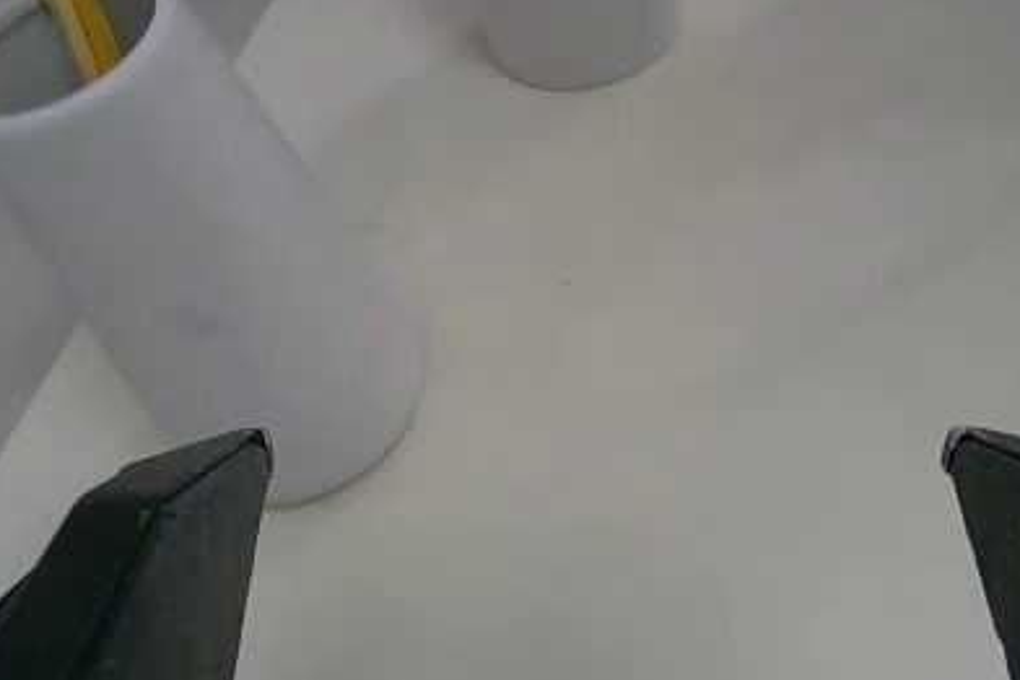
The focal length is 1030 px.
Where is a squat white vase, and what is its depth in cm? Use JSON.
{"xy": [172, 206], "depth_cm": 23.0}
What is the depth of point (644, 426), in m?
0.291
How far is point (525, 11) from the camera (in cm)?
35.9
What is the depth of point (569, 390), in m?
0.305
